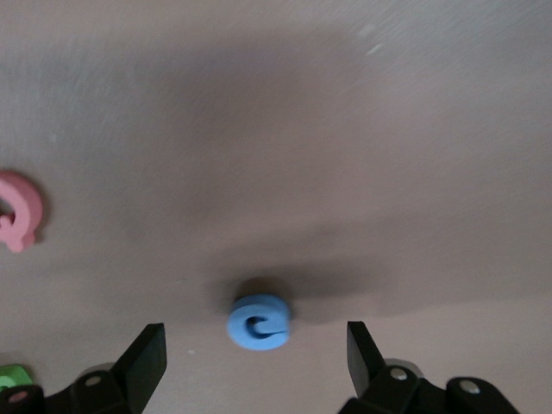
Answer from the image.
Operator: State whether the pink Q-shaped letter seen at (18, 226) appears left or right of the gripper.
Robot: Left, judging by the image.
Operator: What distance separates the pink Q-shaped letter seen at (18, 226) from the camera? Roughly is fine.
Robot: 0.15 m, roughly.
